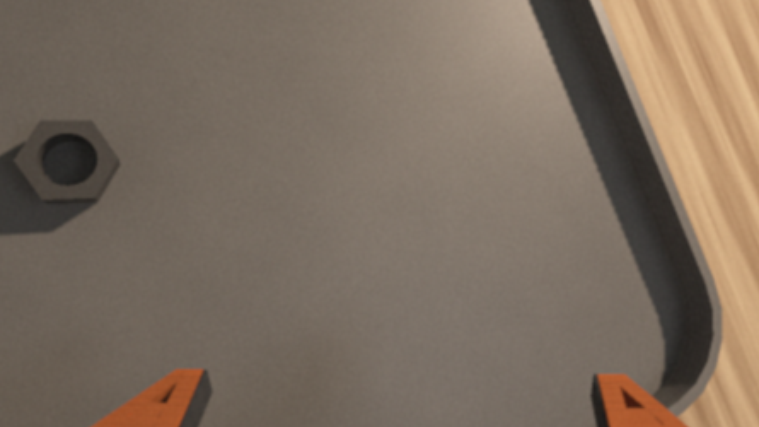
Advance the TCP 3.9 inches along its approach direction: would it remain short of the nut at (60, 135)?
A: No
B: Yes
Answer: A: No
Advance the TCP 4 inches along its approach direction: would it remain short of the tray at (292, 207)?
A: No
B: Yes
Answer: A: No
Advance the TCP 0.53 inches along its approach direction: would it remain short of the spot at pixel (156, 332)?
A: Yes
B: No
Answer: A: Yes
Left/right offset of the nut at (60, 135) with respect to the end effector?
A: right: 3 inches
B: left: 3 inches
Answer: B: left: 3 inches
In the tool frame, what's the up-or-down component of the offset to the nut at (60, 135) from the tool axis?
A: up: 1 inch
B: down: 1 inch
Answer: A: up: 1 inch
